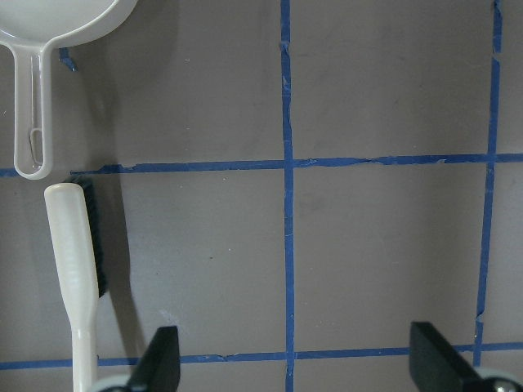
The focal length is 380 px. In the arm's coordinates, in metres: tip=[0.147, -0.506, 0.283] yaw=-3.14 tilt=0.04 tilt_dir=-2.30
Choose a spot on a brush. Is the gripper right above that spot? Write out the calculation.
Brush: at (77, 251)
Going straight down, the gripper lands at: (268, 224)
Offset right in the picture ≈ -0.198 m
Offset up in the picture ≈ -0.014 m
Picture right, in the arm's axes = (cos(yaw), sin(yaw)) = (cos(-3.14), sin(-3.14)) = (-1.000, -0.002)
Picture up, in the arm's axes = (-sin(yaw), cos(yaw)) = (0.002, -1.000)
Move = offset right × picture right + offset up × picture up = -0.198 × (-1.000, -0.002) + (-0.014) × (0.002, -1.000) = (0.198, 0.014) m
New position = tip + move = (0.147, -0.506) + (0.198, 0.014) = (0.345, -0.492) m
Distance to move = √(0.198² + 0.014²) = 0.198 m
Lined up (within 0.02 m)? 0.198 ≥ 0.02, so no
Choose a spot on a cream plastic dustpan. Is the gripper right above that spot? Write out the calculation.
Cream plastic dustpan: at (35, 26)
Going straight down, the gripper lands at: (268, 224)
Offset right in the picture ≈ -0.249 m
Offset up in the picture ≈ 0.225 m
Picture right, in the arm's axes = (cos(yaw), sin(yaw)) = (cos(-3.14), sin(-3.14)) = (-1.000, -0.002)
Picture up, in the arm's axes = (-sin(yaw), cos(yaw)) = (0.002, -1.000)
Move = offset right × picture right + offset up × picture up = -0.249 × (-1.000, -0.002) + 0.225 × (0.002, -1.000) = (0.249, -0.225) m
New position = tip + move = (0.147, -0.506) + (0.249, -0.225) = (0.396, -0.731) m
Distance to move = √(0.249² + (-0.225)²) = 0.336 m
Lined up (within 0.02 m)? 0.336 ≥ 0.02, so no
